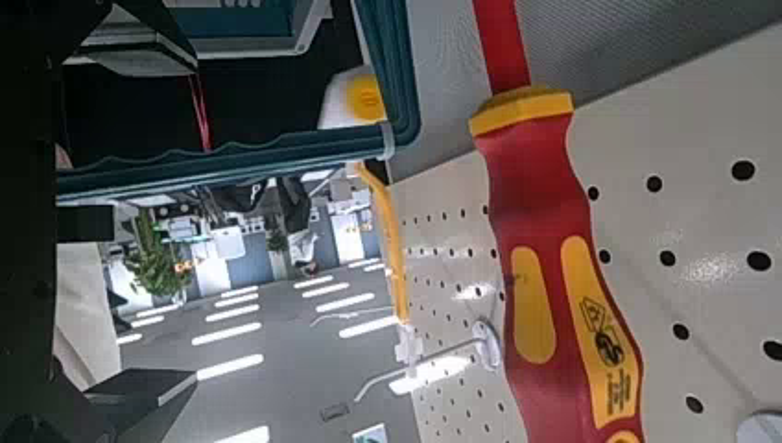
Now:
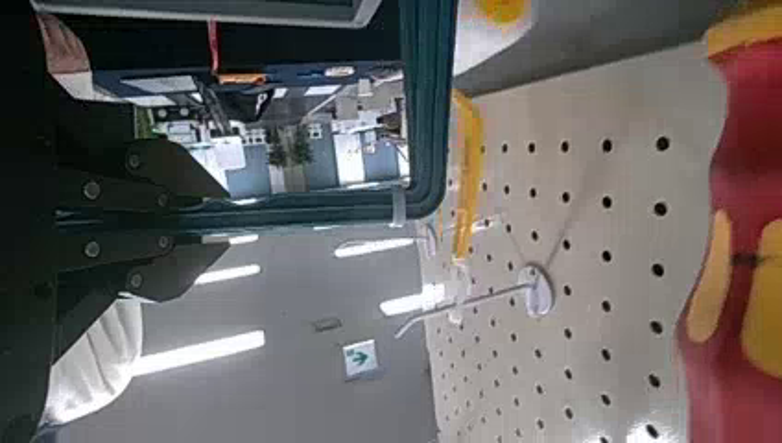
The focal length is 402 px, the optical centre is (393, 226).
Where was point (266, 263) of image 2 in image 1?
[269, 351]
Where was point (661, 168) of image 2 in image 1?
hidden
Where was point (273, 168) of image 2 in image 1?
[274, 254]
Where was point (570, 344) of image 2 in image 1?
hidden
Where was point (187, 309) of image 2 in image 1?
[187, 408]
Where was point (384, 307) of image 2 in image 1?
[394, 387]
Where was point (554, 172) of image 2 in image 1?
[481, 233]
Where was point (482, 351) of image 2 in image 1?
[458, 415]
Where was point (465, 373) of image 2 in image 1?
[449, 441]
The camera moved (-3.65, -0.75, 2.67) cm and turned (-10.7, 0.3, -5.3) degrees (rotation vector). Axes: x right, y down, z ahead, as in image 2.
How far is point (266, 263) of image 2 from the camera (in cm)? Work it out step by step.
In image 1: (269, 351)
Lens distortion: small
With the camera's turn undone = (269, 351) rotated by (10.7, -0.3, 5.3) degrees = (264, 261)
Parallax in x = 264 - 266 = -2 px, too small to triangulate
Depth by eye ≈ 410.7 cm
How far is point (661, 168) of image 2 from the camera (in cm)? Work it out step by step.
In image 1: hidden, so can't triangulate
Depth by eye ≈ 17.5 cm
